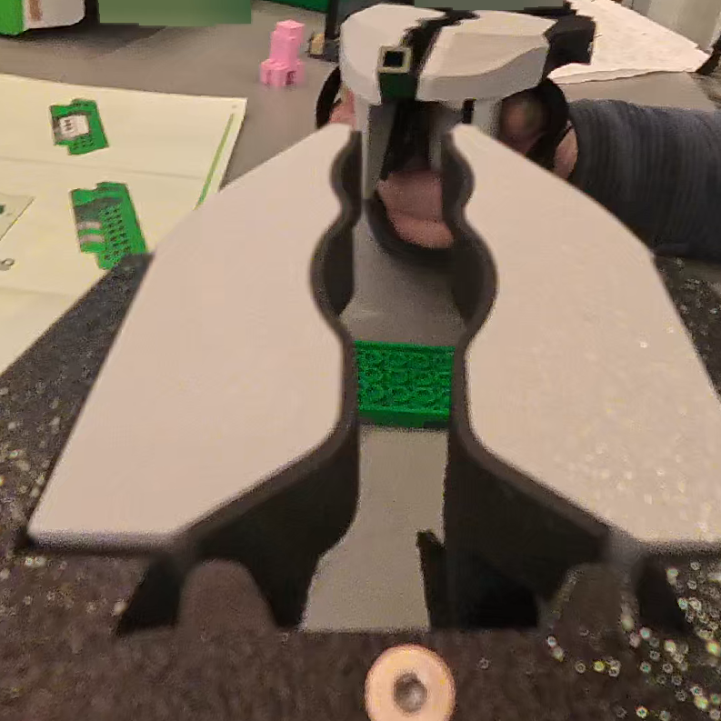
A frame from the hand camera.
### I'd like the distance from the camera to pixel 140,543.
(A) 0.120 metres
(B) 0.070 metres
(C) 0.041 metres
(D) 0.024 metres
(B) 0.070 metres

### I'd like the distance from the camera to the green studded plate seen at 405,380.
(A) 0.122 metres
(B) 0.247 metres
(B) 0.247 metres

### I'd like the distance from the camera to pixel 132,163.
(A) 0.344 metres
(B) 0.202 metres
(A) 0.344 metres

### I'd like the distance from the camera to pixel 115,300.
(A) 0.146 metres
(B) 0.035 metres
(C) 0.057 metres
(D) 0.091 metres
(D) 0.091 metres

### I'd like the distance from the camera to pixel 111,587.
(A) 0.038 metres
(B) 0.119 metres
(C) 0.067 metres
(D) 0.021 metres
(C) 0.067 metres

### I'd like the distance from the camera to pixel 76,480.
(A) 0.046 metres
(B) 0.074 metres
(B) 0.074 metres

